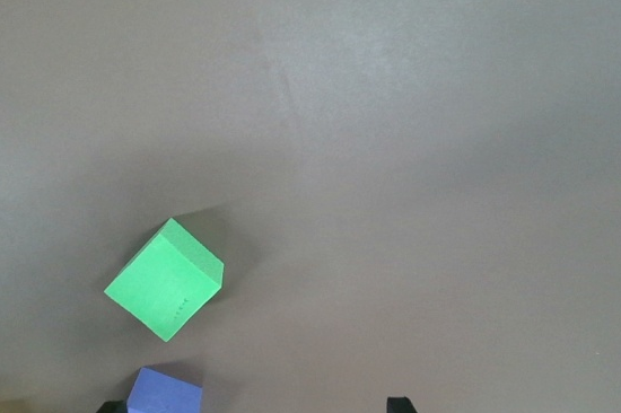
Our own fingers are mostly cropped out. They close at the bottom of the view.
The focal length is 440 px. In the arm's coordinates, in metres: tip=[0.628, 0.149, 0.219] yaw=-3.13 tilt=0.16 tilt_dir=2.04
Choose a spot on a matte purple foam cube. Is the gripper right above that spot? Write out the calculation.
Matte purple foam cube: pixel (163, 403)
Where the gripper would land: (253, 251)
Error right in the picture ≈ -0.079 m
Error up in the picture ≈ -0.119 m
Picture right, in the arm's axes = (cos(yaw), sin(yaw)) = (cos(-3.13), sin(-3.13)) = (-1.000, -0.012)
Picture up, in the arm's axes = (-sin(yaw), cos(yaw)) = (0.012, -1.000)
Move = error right × picture right + error up × picture up = -0.079 × (-1.000, -0.012) + (-0.119) × (0.012, -1.000) = (0.078, 0.120) m
New position = tip + move = (0.628, 0.149) + (0.078, 0.120) = (0.706, 0.269) m
Distance to move = √(0.078² + 0.120²) = 0.143 m
Lined up (within 0.02 m)? 0.143 ≥ 0.02, so no
